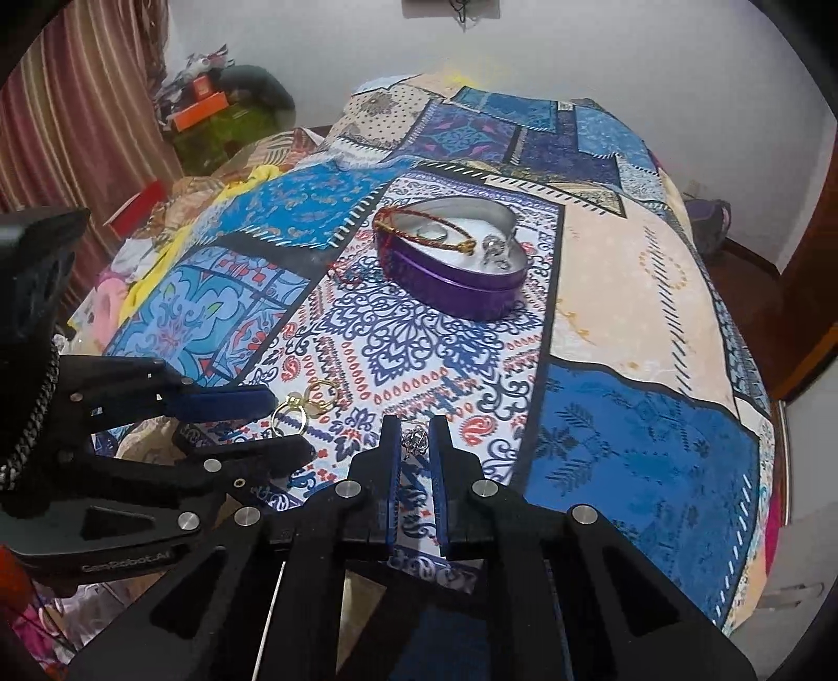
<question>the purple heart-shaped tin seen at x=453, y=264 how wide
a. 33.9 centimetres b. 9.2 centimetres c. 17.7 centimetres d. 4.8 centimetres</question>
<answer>b</answer>
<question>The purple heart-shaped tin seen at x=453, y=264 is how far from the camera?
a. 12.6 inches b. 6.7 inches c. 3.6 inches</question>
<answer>b</answer>
